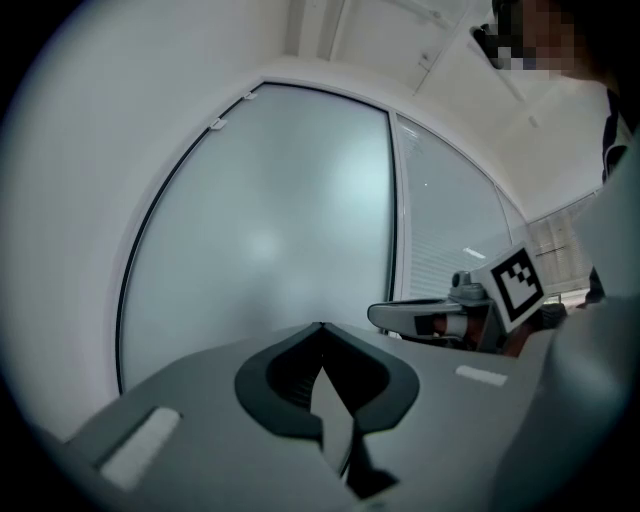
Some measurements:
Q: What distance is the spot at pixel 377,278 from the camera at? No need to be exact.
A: 18 inches
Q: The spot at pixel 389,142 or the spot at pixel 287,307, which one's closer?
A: the spot at pixel 287,307
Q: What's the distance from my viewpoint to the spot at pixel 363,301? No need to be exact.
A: 17 inches
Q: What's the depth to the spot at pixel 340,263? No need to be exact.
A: 18 inches
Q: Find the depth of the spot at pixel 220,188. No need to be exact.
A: 17 inches
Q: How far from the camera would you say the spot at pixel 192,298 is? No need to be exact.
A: 14 inches
